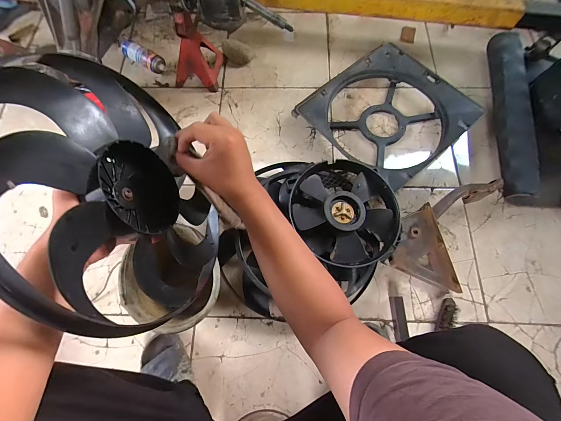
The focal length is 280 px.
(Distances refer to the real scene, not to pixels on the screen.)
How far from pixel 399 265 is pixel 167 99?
93.8cm

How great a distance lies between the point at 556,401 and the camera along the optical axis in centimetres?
30.1

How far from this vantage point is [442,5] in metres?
0.876

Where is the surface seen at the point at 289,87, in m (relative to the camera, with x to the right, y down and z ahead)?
(0.031, -0.444, 1.004)

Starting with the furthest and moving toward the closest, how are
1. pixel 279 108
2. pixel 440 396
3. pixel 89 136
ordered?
pixel 279 108 > pixel 89 136 > pixel 440 396

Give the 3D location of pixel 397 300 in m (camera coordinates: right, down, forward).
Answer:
(0.314, 0.241, 0.746)

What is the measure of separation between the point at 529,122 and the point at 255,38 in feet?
3.080

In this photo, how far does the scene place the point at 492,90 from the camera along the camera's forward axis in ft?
3.045

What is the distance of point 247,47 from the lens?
1007 mm

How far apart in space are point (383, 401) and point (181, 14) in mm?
982

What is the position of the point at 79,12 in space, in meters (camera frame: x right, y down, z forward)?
(-0.511, -0.503, 0.707)

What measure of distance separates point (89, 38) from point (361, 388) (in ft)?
3.257

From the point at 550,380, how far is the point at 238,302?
2.085 feet

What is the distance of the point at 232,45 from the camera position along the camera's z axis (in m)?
0.996

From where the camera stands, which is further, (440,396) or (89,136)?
(89,136)

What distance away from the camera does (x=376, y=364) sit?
30.7 centimetres

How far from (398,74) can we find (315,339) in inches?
34.84

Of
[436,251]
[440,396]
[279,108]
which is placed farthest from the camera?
[279,108]

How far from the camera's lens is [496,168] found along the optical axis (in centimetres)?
84.3

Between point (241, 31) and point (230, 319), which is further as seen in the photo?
point (241, 31)

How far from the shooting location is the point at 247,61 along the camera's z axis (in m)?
1.027

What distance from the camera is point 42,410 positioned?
0.307m

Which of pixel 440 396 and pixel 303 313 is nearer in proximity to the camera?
pixel 440 396
